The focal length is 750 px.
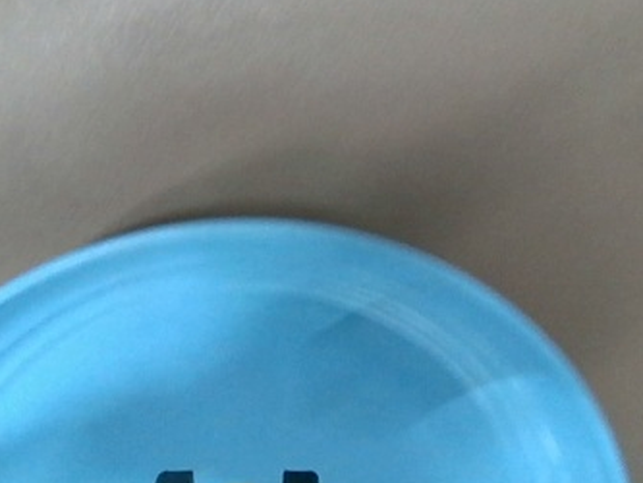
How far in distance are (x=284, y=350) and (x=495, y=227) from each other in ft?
0.201

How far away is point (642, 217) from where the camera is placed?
0.645 feet

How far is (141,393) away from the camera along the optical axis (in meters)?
0.182

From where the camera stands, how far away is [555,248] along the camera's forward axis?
0.195 metres

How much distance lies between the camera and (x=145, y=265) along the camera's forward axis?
169 mm

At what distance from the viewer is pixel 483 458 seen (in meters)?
0.197

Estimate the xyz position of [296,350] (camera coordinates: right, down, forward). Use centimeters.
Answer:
(-0.6, 2.7, 18.5)

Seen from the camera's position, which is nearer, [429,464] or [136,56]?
[136,56]

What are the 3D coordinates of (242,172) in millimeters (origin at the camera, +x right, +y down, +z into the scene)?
(-19, -16, 179)

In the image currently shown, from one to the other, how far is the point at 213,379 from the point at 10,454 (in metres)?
0.053

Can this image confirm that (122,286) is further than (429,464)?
No

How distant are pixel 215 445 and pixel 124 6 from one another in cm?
10.8

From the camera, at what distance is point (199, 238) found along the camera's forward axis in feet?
0.548

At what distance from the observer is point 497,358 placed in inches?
7.36

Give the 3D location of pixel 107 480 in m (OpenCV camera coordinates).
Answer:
(-0.054, 0.060, 0.186)

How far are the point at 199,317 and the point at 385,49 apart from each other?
0.077 metres

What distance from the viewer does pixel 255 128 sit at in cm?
17.7

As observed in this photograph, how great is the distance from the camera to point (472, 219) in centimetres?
19.0

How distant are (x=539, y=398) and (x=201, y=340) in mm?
85

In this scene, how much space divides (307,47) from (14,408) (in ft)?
0.363
